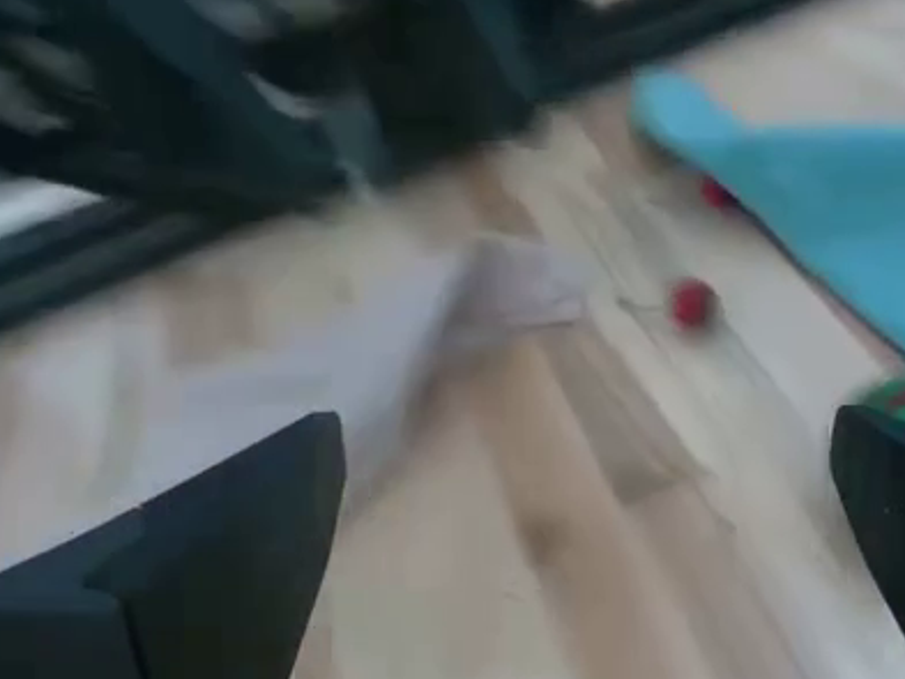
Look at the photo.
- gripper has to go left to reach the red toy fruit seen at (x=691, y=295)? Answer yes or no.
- no
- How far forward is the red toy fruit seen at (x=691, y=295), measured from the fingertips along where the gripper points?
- 0.240 m
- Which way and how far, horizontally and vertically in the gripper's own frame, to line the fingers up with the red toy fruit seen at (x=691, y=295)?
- right 0.072 m, down 0.064 m
